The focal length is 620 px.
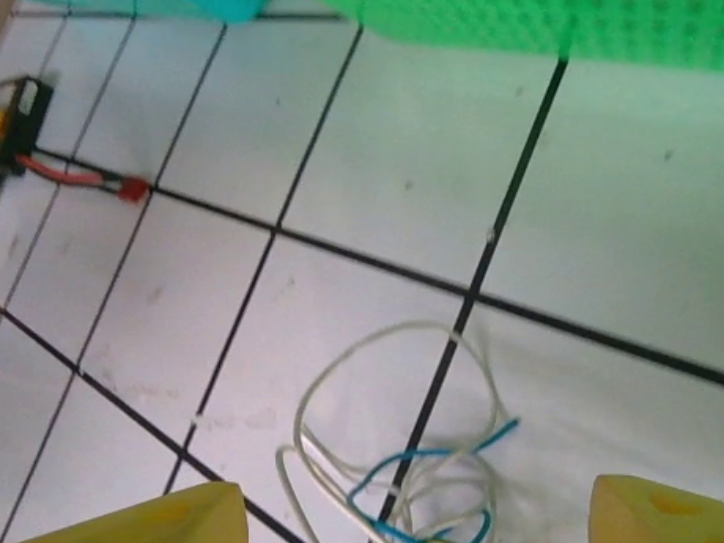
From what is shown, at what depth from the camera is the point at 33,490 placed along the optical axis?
0.32 meters

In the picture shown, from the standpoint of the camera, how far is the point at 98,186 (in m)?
0.35

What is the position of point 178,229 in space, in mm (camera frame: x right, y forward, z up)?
(-88, 306, 20)

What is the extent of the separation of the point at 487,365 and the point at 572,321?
0.097 feet

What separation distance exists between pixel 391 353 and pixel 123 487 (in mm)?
146

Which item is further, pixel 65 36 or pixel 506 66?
pixel 65 36

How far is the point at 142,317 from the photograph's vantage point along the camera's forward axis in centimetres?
30.3

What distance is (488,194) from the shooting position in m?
0.21

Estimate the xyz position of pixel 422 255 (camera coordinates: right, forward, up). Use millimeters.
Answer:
(21, 217, 5)

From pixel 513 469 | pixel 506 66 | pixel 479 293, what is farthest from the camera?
pixel 506 66

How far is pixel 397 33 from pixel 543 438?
6.21 inches

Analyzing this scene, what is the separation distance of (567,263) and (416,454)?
0.08 metres

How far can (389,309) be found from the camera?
21.9 centimetres

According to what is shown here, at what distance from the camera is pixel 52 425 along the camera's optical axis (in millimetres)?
324

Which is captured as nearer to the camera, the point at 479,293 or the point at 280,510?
the point at 479,293

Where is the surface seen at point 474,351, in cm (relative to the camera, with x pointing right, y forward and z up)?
(3.6, 19.4, -2.5)

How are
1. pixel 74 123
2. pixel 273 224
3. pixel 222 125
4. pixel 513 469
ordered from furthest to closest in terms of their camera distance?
pixel 74 123 > pixel 222 125 > pixel 273 224 > pixel 513 469

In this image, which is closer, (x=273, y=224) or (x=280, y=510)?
(x=280, y=510)

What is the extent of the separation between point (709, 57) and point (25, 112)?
0.41 m

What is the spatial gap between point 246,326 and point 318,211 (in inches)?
2.20

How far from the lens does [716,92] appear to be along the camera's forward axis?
173 mm

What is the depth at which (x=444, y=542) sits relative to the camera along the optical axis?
167mm

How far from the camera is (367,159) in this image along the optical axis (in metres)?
0.25
